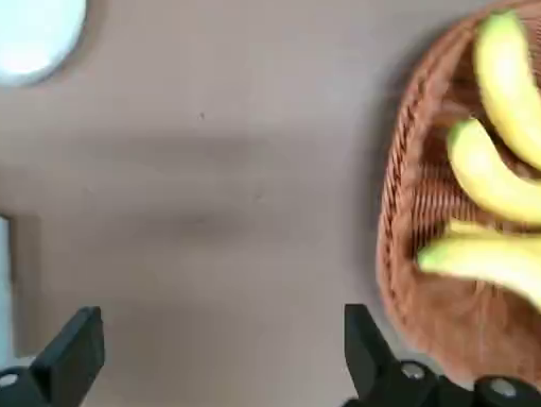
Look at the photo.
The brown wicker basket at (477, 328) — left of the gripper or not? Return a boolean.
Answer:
False
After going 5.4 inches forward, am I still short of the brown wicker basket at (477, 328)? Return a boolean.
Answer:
True
